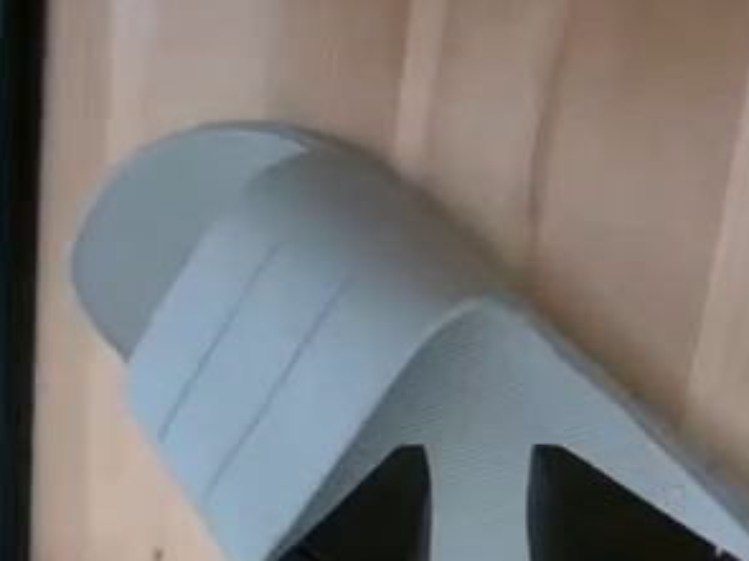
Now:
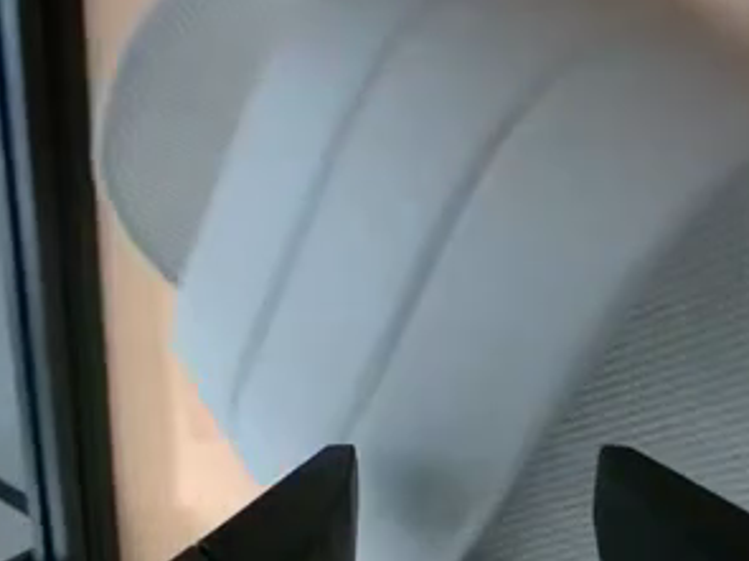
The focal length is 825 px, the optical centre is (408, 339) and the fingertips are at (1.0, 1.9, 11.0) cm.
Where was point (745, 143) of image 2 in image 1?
[459, 303]
